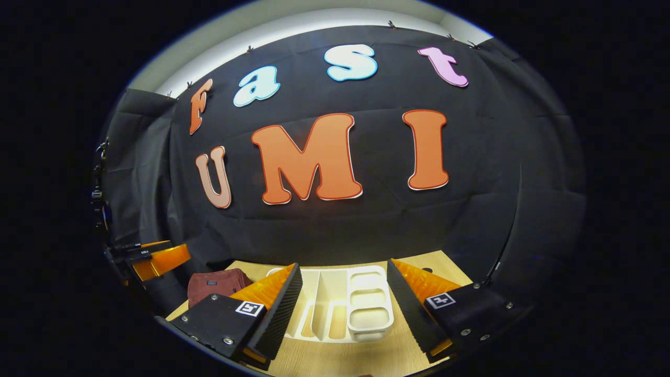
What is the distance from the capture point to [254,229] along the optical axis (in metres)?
0.644

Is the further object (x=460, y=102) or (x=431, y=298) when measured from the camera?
(x=460, y=102)

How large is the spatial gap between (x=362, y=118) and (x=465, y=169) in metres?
0.430

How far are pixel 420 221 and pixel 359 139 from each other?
0.398 metres

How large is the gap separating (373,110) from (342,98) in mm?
110

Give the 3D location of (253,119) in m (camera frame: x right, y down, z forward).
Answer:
(-0.301, -0.302, 0.505)

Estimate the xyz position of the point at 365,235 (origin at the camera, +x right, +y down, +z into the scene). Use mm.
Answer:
(110, 183, 604)

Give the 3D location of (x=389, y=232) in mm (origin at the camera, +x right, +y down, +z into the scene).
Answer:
(198, 167, 591)

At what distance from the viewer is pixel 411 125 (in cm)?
45.5

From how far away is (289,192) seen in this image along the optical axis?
56.2 centimetres

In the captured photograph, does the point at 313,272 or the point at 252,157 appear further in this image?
the point at 252,157

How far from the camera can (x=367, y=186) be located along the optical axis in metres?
0.534

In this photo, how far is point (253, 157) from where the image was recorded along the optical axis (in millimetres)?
544

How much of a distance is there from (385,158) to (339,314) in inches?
22.83

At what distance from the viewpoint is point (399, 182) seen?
52.0cm

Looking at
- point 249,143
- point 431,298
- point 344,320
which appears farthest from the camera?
point 249,143

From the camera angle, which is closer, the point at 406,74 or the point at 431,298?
the point at 431,298

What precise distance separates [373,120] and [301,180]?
317 mm

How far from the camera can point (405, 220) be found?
1.863 ft

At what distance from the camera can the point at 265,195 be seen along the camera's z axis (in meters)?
0.578

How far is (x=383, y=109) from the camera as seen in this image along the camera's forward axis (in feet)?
1.487

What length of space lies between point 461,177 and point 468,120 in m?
0.257

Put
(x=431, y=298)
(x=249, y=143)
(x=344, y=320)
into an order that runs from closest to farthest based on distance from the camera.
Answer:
1. (x=431, y=298)
2. (x=344, y=320)
3. (x=249, y=143)
